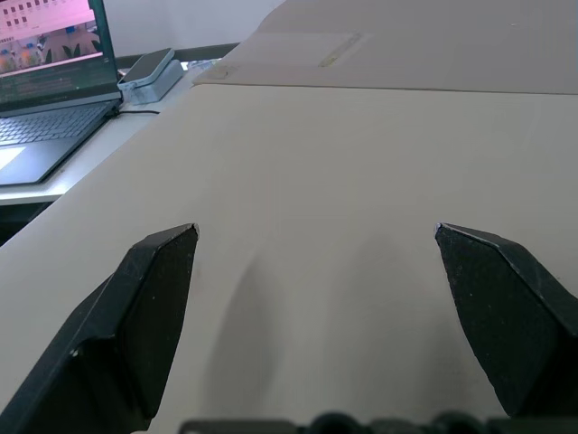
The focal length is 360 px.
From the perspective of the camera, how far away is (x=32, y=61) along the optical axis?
668 millimetres

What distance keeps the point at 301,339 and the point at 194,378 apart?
3.4 cm

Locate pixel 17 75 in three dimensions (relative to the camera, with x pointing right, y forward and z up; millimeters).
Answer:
(-527, 683, 278)

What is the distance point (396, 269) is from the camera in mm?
115

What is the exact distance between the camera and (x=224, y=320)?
0.392 feet

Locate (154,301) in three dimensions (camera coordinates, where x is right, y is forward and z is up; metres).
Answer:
(-0.027, 0.070, -0.017)

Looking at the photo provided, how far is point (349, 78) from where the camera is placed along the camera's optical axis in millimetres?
233

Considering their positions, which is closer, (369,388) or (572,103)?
(369,388)

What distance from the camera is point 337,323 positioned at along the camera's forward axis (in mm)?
110

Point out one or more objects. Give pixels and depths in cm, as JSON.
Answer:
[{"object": "laptop", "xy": [45, 90], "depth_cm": 69.2}]

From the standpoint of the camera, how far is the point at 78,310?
0.205 feet

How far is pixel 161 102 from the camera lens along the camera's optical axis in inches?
23.98

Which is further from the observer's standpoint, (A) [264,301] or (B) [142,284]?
(A) [264,301]

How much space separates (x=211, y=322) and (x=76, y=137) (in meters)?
0.55

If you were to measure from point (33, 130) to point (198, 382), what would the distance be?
0.69 metres

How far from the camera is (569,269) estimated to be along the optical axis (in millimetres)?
102

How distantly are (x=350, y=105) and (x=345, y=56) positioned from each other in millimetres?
77
